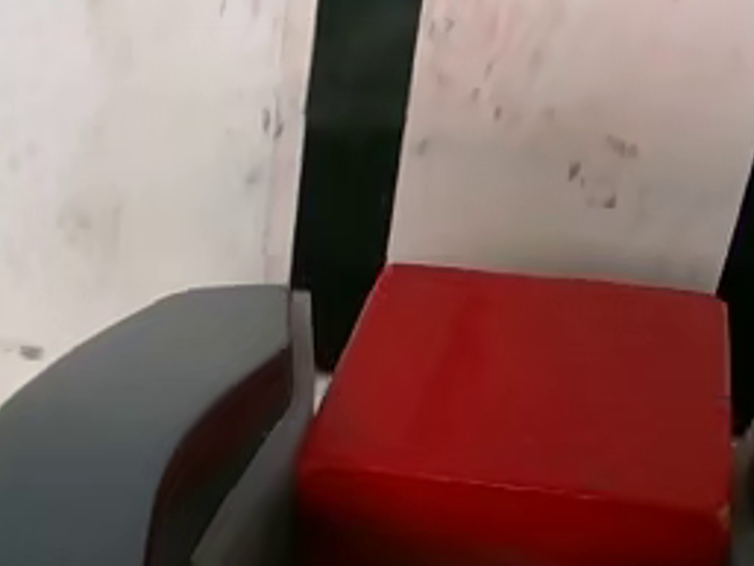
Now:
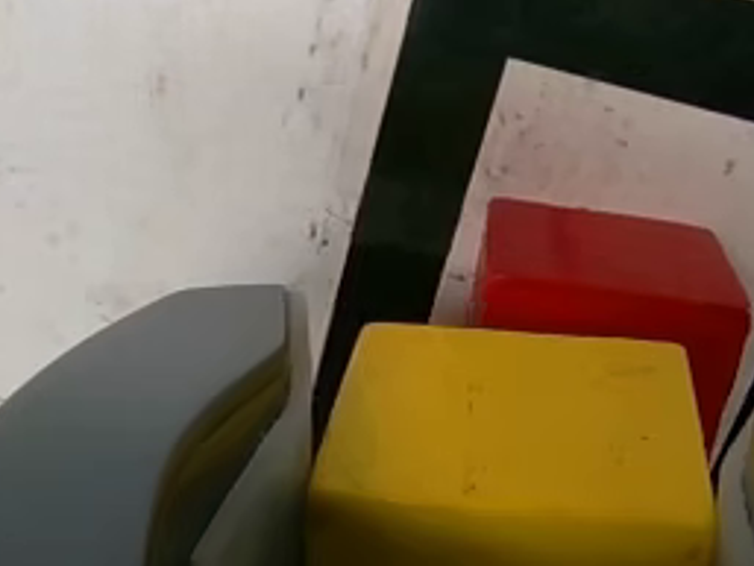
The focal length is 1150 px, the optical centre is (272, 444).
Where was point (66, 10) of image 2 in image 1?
out of view
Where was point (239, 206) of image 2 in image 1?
[189, 103]
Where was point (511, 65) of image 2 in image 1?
out of view
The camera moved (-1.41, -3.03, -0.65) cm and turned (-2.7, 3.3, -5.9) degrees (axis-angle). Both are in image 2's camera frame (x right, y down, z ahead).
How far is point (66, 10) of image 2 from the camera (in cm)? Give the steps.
In image 1: out of view, so can't triangulate
Depth ≈ 20.1 cm
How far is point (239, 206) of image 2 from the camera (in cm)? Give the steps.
In image 1: (189, 103)
Lens distortion: small
Without the rotation = (189, 103) rotated by (2.7, -3.3, 5.9) degrees = (160, 31)
Parallax in y = 31 − 206 = -175 px
Pixels from centre = 31 − 444 = -413 px
Depth = (focal length × move down − pixels from centre × move ahead) / parallax = (1150 × (-3.03) − (-413) × (-0.65)) / (-175) = (-3484.5 − 268.45) / (-175) = -3752.95 / (-175) = 21.4 cm
